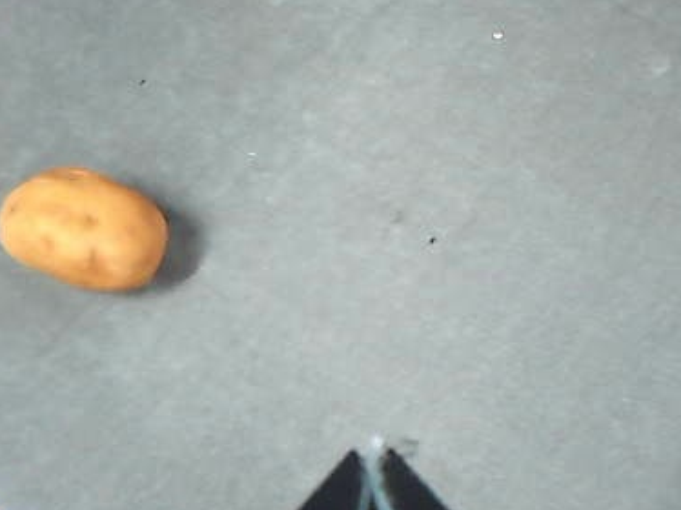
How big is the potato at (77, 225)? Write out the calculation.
Actual size ≈ 8.7 cm
Opposite edges: (8, 195), (160, 261)
Size in the image = √((160 − 8)² + (261 − 195)²) = 166 px
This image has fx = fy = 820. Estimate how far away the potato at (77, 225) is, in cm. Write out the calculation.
Distance from the camera = focal length × actual size ÷ size in the image = 820 × 8.7 ÷ 166 = 43.0 cm
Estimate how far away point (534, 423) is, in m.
0.437
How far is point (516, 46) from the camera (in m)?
0.534
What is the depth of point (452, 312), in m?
0.463
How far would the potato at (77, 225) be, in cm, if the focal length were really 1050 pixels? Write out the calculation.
Distance from the camera = focal length × actual size ÷ size in the image = 1050 × 8.7 ÷ 166 = 55.0 cm
